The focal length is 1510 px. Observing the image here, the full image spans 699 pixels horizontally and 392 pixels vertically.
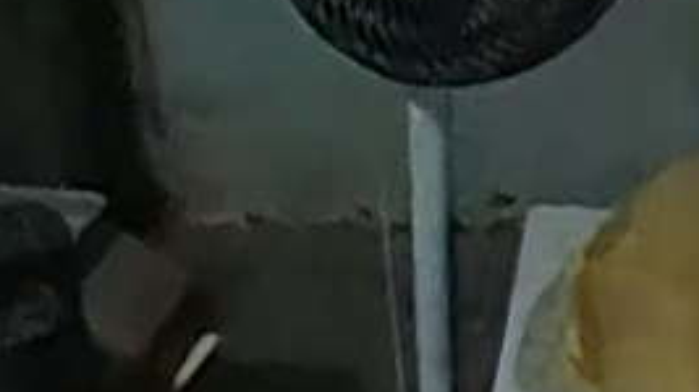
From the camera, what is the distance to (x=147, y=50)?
2567mm

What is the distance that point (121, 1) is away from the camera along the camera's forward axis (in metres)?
2.529

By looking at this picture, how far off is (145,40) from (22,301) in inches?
63.04

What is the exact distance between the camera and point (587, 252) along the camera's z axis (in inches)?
43.75

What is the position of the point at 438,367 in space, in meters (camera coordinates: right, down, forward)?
(0.081, 0.156, 1.372)

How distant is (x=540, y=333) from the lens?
1.091m

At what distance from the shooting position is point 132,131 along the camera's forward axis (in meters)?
2.806

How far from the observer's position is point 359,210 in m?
2.696

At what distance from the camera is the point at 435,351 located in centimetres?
135.7

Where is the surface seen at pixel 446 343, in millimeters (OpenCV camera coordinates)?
(86, 132, 1345)

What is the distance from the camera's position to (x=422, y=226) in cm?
136.3

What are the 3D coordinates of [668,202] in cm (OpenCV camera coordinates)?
(24.6, 0.5, 117.5)

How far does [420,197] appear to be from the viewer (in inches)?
53.48
